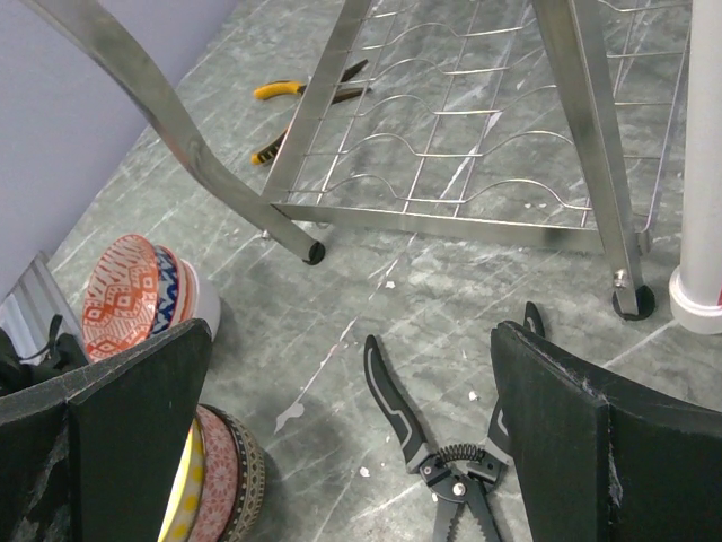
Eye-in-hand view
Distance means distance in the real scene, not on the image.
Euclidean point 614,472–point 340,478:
31.0 cm
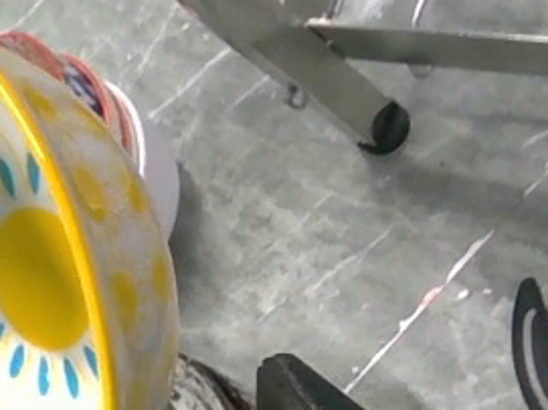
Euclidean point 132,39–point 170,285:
35.4 cm
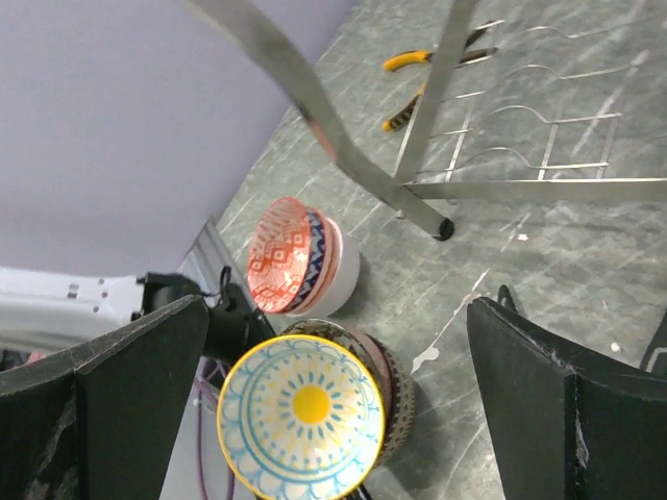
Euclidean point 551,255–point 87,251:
70.5 cm
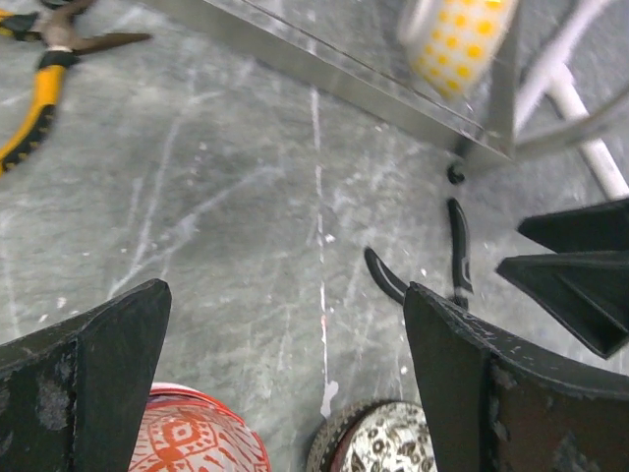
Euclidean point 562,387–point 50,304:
28.0 cm
